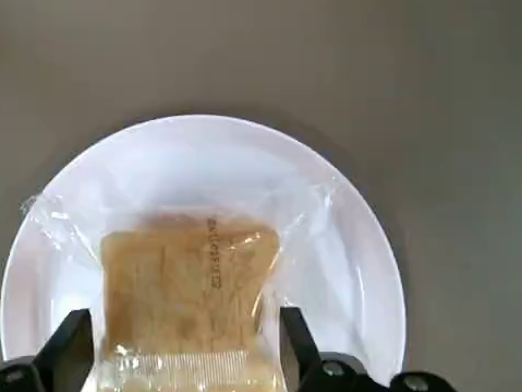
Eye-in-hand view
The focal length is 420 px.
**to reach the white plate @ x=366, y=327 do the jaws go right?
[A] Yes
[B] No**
[A]

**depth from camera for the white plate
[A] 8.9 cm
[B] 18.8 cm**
[B]

